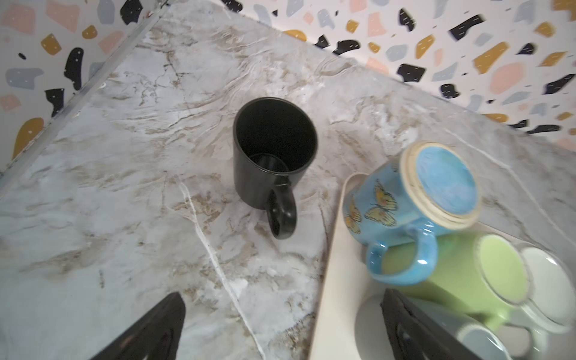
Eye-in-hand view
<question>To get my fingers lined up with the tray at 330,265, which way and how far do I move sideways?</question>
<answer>Right by 5.5 cm</answer>
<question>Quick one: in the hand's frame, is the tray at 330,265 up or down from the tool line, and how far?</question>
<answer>Down by 10.0 cm</answer>
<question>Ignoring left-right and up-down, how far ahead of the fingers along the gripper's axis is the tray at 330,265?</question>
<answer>About 11.5 cm</answer>
